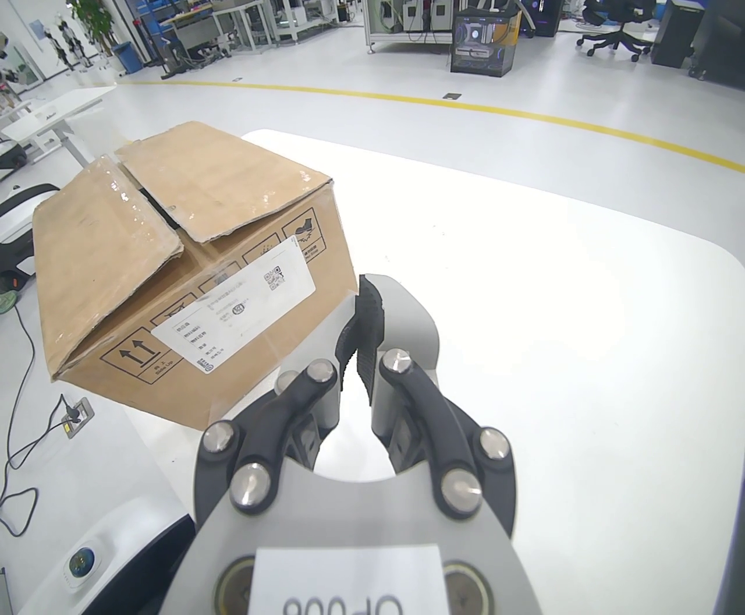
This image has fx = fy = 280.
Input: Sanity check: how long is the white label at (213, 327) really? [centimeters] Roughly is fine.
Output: approx. 13 centimeters
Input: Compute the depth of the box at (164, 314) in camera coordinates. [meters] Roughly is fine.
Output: approx. 0.19 meters
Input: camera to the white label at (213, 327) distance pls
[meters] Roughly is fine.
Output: approx. 0.23 meters
